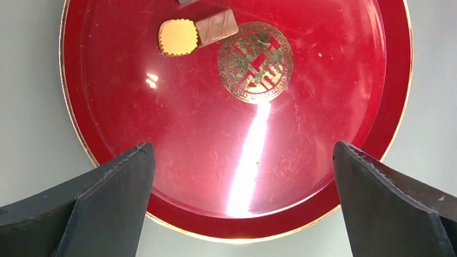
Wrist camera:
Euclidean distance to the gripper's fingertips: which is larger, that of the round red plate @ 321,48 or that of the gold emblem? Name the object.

The round red plate

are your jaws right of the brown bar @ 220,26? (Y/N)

Y

